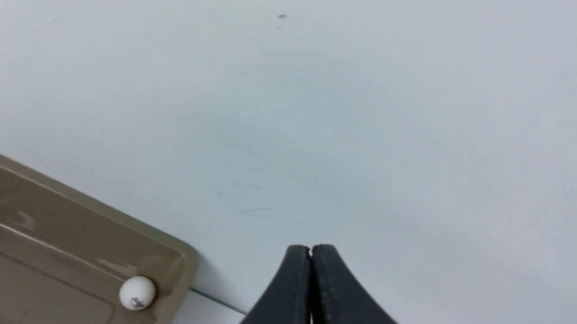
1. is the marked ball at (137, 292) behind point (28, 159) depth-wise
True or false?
True
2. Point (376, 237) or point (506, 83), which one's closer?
point (506, 83)
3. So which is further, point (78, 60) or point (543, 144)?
point (78, 60)
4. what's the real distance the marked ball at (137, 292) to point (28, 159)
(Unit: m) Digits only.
0.192
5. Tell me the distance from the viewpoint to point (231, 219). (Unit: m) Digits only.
0.411
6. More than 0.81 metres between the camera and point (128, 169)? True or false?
False
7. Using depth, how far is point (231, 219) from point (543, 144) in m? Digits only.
0.278
